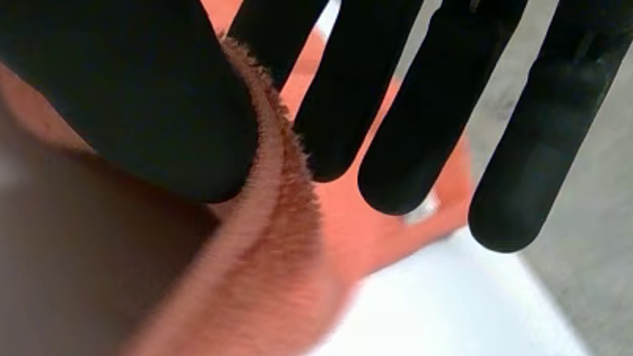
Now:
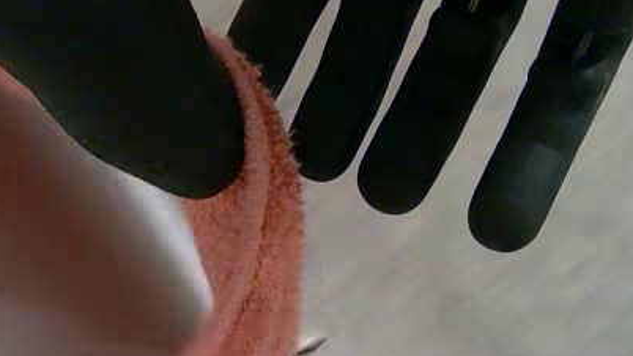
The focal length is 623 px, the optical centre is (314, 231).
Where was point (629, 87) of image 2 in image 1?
out of view
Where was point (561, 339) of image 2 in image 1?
out of view
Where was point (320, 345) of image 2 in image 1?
hidden
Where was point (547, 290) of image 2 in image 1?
out of view
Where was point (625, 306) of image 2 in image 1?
out of view
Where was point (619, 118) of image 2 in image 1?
out of view
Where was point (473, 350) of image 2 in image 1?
out of view
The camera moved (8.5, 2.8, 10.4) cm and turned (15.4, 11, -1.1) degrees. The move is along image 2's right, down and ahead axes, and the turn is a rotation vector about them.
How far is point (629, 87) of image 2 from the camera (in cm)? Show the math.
Same point in image 1: out of view, so can't triangulate
Depth ≈ 49.3 cm
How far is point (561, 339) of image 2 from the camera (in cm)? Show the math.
Same point in image 1: out of view, so can't triangulate
Depth ≈ 49.0 cm
